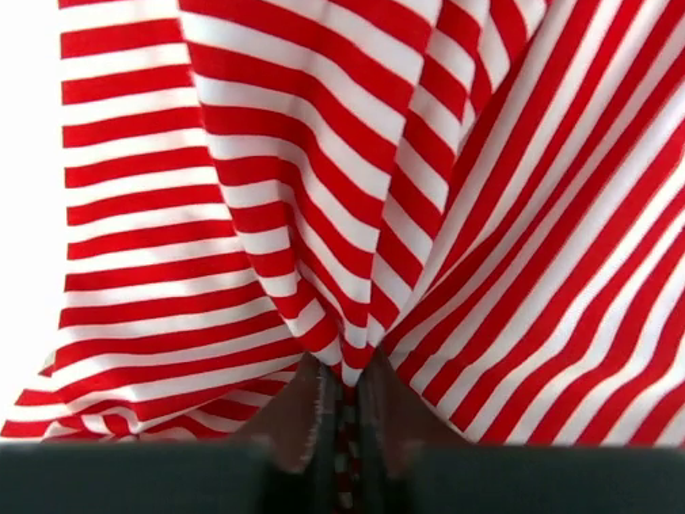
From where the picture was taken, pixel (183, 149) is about 12.0 cm away.
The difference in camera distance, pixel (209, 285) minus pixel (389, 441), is 5.3 cm.
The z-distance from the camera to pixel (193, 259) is 12.7 cm.
